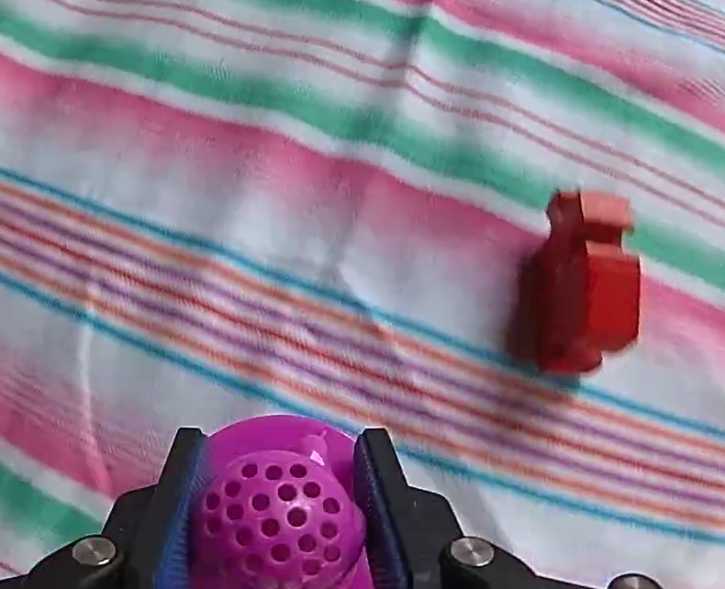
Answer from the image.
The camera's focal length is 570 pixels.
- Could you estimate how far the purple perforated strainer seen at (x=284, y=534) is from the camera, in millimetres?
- 87 millimetres
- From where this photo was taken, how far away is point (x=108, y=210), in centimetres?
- 14.9 centimetres
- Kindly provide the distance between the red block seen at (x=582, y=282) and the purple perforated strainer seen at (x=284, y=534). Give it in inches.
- 3.4 inches
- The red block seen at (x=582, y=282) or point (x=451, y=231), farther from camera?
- Point (x=451, y=231)
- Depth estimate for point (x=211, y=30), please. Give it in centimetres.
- 17.1 centimetres
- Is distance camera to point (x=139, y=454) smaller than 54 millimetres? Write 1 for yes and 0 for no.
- 0
